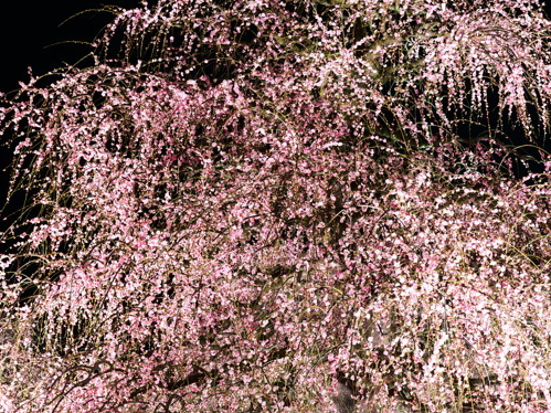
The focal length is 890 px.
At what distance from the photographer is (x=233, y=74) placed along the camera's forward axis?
8500 millimetres

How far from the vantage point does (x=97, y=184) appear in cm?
796

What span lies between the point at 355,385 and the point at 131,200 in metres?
2.52

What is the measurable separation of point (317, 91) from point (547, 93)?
2.10 meters

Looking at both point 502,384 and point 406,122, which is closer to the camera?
point 502,384

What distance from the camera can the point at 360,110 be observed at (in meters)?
7.90

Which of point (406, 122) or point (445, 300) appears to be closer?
point (445, 300)

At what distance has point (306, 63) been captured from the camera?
8.06 metres

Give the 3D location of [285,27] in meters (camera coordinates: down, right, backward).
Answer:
(-1.71, 0.10, -8.55)

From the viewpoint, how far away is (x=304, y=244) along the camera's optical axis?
7.45 metres

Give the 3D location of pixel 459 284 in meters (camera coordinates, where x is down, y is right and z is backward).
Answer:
(0.58, 1.37, -6.48)

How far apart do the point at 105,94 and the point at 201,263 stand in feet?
6.70

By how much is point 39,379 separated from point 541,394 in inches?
169

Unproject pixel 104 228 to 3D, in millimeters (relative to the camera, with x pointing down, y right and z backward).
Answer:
(188, -1467, -7883)

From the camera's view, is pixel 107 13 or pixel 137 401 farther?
pixel 107 13

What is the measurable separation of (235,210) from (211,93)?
1.24 meters

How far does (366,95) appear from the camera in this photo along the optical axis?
25.5 feet

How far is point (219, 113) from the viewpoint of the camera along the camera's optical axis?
26.5ft

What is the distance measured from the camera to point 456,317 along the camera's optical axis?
6496 mm

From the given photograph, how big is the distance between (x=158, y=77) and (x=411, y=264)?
120 inches

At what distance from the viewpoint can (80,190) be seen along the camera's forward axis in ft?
26.3
